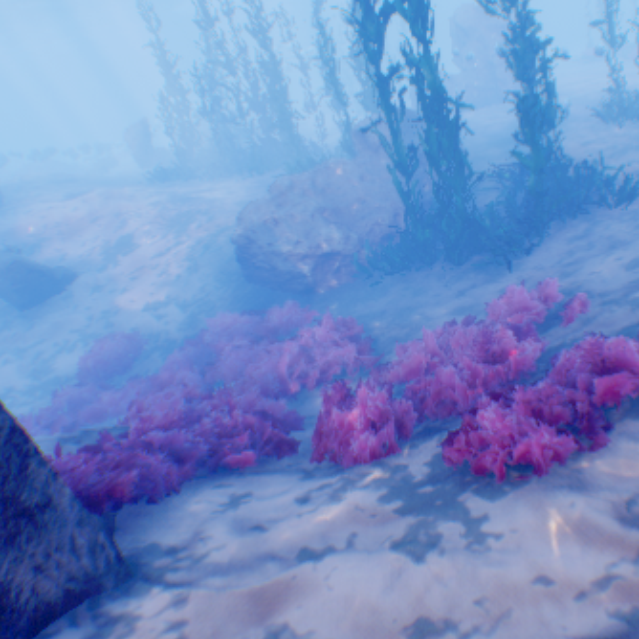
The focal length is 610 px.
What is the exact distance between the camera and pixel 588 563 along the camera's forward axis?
143 inches

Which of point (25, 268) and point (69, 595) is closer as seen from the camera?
point (69, 595)

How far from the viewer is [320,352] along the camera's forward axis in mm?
9921

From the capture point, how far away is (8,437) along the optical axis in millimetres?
4210

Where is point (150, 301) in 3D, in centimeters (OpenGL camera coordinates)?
(-417, 58, -1661)

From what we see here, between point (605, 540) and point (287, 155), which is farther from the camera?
point (287, 155)

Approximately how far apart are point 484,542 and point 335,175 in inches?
502

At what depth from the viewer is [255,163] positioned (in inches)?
910

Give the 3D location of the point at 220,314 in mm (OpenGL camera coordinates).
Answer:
(-1976, 183, -13605)

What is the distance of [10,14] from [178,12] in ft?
70.2

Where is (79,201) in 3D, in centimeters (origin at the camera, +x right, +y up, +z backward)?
(-773, 404, -2150)

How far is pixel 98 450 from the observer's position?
6.45 metres

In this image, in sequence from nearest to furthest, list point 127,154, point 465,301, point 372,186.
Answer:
point 465,301, point 372,186, point 127,154

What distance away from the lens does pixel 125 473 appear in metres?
5.13

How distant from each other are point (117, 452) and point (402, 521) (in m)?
2.76

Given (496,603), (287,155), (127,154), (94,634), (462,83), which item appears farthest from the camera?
(127,154)

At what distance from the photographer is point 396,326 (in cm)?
1098

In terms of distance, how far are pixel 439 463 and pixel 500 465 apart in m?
0.76

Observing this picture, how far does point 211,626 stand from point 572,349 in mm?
3627

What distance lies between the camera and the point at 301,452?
6701 mm

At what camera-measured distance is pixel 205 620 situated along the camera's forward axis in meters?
4.08

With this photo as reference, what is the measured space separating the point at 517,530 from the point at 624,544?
67cm

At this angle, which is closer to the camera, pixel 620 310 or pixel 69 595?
pixel 69 595
